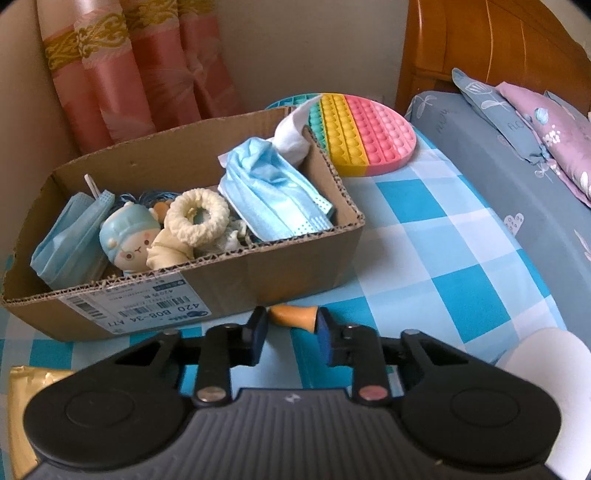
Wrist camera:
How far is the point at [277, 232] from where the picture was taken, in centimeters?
Depth: 14.6cm.

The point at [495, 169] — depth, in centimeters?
Approximately 52.1cm.

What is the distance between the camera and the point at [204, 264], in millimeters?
Looks like 118mm.

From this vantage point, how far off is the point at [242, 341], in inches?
I'd say 4.0in.

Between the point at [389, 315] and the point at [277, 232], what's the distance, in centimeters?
9.3cm

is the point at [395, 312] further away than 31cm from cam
no

